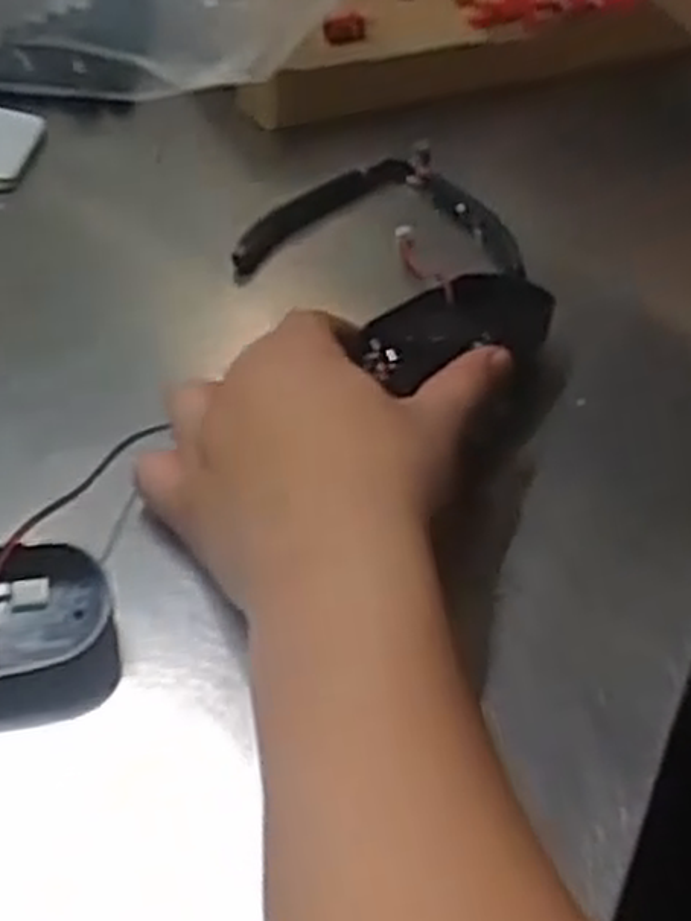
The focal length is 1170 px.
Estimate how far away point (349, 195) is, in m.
0.558
